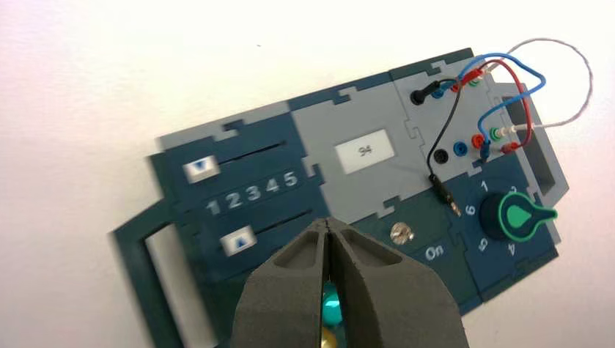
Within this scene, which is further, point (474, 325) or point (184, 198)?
point (474, 325)

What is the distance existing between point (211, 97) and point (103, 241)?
0.553ft

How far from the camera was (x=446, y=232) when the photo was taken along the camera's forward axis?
274mm

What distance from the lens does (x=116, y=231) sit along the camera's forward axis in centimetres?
20.8

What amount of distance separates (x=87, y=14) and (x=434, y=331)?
0.39 meters

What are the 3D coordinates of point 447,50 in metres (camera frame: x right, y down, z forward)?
(0.185, -0.164, 0.418)

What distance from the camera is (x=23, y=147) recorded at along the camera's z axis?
0.28m

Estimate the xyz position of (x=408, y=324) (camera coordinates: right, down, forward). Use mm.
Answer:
(22, 33, 69)

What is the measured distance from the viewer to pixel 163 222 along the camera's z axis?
0.710 ft

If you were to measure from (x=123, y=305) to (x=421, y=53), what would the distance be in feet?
1.41

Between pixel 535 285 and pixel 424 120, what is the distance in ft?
0.94

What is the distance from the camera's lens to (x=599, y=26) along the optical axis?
506 millimetres

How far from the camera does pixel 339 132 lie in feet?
0.86

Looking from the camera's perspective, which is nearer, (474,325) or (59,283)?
(59,283)

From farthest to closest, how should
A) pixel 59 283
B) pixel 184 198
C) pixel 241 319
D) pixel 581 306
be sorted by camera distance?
pixel 581 306
pixel 59 283
pixel 184 198
pixel 241 319

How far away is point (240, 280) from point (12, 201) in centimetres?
21.6

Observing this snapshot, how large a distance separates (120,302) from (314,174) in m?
0.21

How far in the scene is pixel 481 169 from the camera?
0.963 feet

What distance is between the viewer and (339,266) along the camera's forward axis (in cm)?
11.7

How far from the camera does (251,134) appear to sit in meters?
0.24

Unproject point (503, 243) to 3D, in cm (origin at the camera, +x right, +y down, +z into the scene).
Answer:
(17.8, 6.4, 28.8)

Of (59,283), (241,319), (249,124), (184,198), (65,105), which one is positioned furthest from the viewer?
(65,105)
